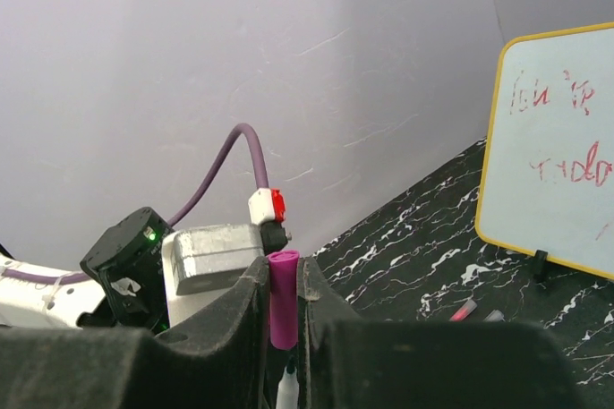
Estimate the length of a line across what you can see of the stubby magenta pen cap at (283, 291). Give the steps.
Real size: about 4.0 cm
Edges: (283, 251), (283, 349)
Size in pixels = 349 - 251 = 98 px
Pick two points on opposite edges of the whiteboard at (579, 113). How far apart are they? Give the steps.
Real size: about 27.9 cm
Edges: (579, 29), (579, 268)
Size in pixels = 268 - 29 = 239 px
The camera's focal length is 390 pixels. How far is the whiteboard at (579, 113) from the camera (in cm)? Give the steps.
Distance from the camera = focal length * real size / size in pixels = 390 * 27.9 / 239 = 45.5 cm
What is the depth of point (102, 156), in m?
0.63
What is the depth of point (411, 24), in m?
0.68
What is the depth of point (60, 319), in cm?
33.2
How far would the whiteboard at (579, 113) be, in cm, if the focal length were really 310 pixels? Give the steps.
Distance from the camera = focal length * real size / size in pixels = 310 * 27.9 / 239 = 36.2 cm
